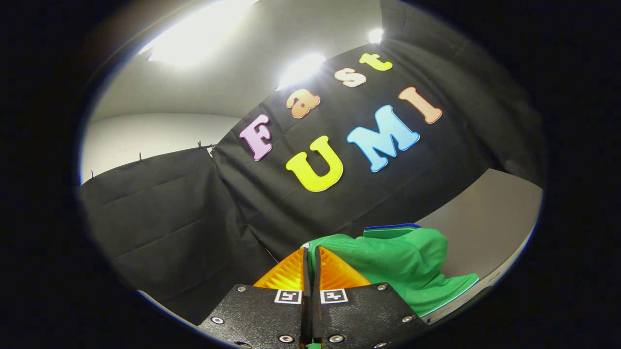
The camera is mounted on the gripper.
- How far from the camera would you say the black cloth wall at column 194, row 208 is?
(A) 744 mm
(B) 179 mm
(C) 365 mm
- A
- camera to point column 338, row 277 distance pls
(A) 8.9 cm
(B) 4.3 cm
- A
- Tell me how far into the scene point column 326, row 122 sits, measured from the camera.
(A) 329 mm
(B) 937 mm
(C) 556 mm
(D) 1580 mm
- B
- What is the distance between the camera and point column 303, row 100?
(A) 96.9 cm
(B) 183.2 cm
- A
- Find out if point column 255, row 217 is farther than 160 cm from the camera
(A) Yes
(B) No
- B
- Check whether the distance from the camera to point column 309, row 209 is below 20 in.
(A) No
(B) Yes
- A
